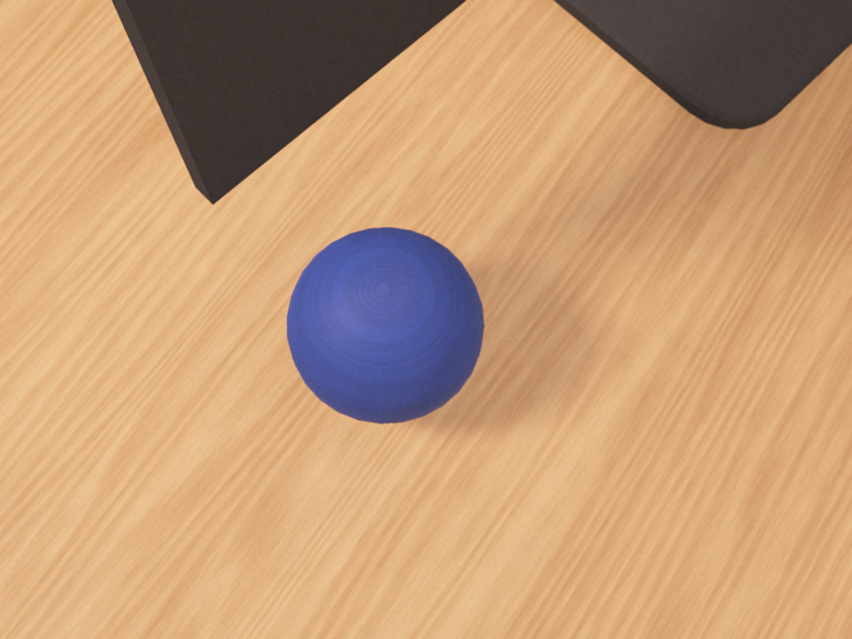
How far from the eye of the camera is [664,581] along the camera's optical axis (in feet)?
1.095

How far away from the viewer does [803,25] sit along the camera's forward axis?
0.401 metres

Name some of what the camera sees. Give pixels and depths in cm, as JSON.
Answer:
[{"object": "ball", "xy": [385, 325], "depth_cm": 29.5}]

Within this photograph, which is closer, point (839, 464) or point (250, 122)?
point (250, 122)

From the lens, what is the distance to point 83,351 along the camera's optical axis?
35.9 cm

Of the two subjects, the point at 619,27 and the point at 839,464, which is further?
the point at 619,27

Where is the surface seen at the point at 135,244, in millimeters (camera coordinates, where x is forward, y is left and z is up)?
(374, 112, 29)

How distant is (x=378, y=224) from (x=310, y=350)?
88mm

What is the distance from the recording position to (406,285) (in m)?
0.299

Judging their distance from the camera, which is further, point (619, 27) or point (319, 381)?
point (619, 27)

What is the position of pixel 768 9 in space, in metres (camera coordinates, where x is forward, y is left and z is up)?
(0.404, -0.143, 0.129)

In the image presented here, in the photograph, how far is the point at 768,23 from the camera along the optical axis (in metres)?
0.401

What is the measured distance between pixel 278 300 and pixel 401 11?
0.129 metres

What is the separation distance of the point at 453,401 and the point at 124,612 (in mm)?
134

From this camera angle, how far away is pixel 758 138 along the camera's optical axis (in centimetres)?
39.4

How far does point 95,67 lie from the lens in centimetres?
40.1

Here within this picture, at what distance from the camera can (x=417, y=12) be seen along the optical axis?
0.287 metres
